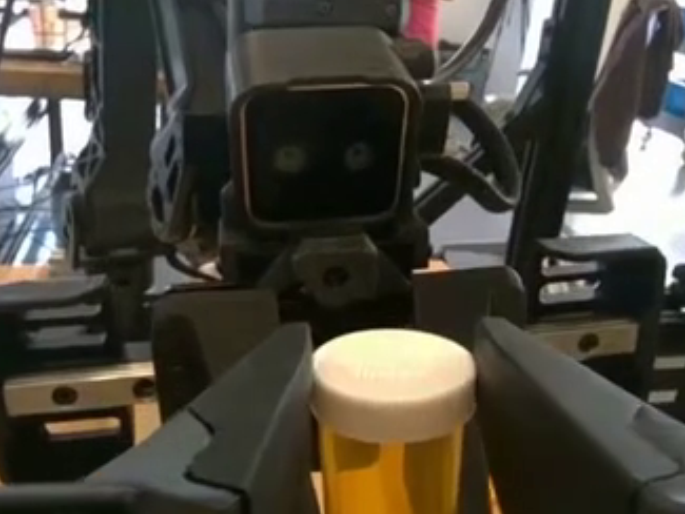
Operator: How far is the fingertip position from the orange medicine bottle seen at <393, 392>?
Robot: 0.016 m
